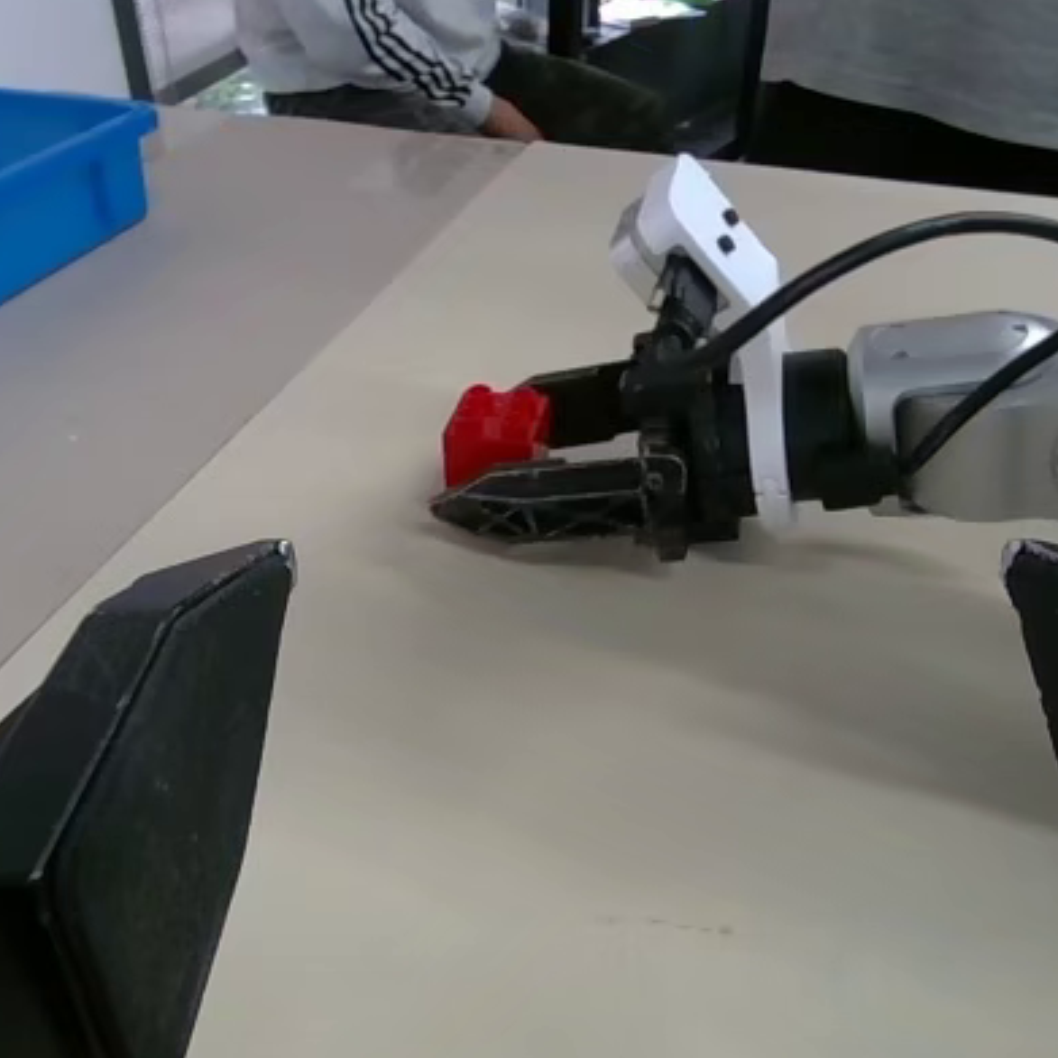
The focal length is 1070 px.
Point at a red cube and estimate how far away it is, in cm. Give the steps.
Position in the image: (499, 428)
Edge pixels: (442, 437), (545, 437)
Apparent size = 545 - 442 = 103 px
Real size ~ 3.4 cm
Depth = focal length * real size / apparent size = 1070 * 3.4 / 103 = 35.3 cm
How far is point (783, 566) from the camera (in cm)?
35.1
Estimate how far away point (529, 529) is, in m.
0.355
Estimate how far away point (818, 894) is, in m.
0.254
